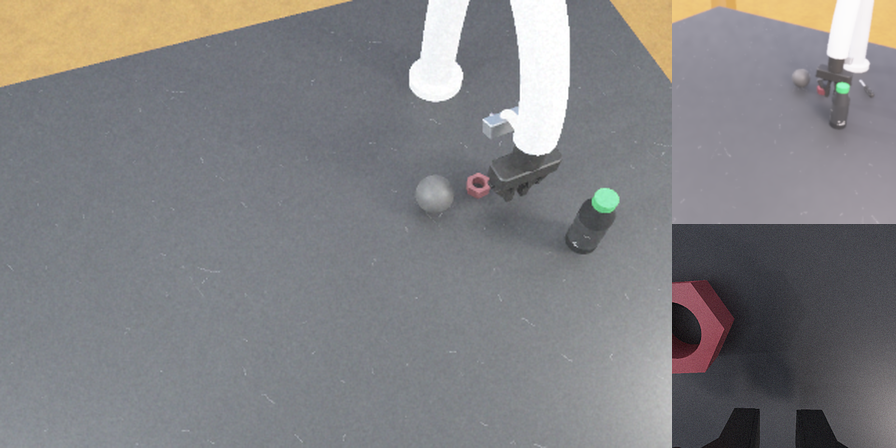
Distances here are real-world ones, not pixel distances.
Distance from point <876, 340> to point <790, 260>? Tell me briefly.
4.8 centimeters or so.
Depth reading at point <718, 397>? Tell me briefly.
About 10.8 centimeters from the camera.
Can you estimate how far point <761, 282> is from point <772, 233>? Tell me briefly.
Roughly 1.8 centimeters in a straight line.
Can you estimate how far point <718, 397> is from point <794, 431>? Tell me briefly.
Around 3.9 centimeters.
